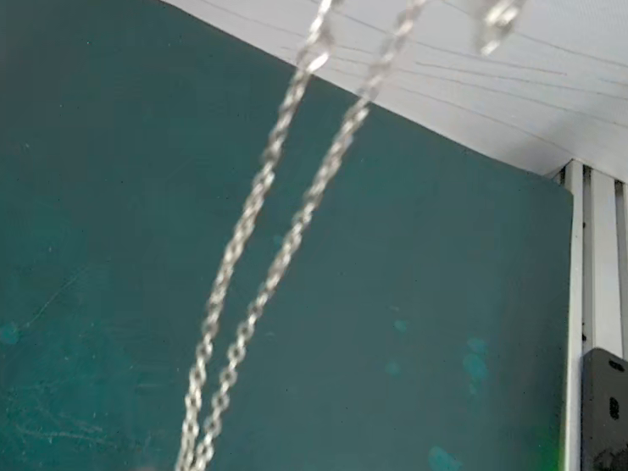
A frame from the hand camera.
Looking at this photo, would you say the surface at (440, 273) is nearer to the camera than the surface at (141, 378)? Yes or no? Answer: No
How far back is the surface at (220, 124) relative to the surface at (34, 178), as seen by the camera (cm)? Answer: Taking the surface at (34, 178) as the reference, the surface at (220, 124) is farther away by 10.5 cm.
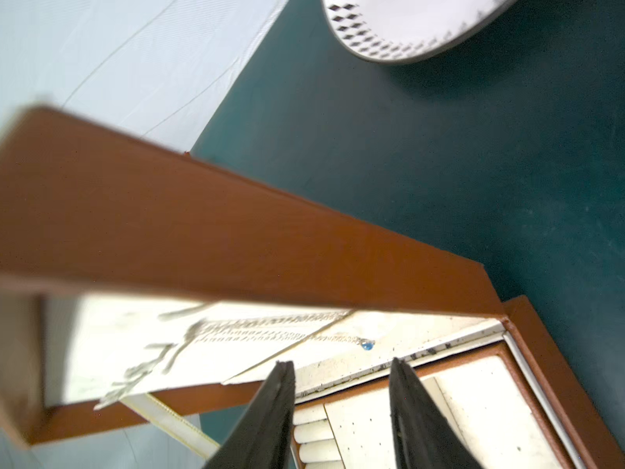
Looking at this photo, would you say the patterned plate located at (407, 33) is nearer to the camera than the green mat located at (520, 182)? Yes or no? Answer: No
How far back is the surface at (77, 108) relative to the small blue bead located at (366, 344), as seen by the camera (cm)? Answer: Taking the small blue bead located at (366, 344) as the reference, the surface at (77, 108) is farther away by 27.4 cm.
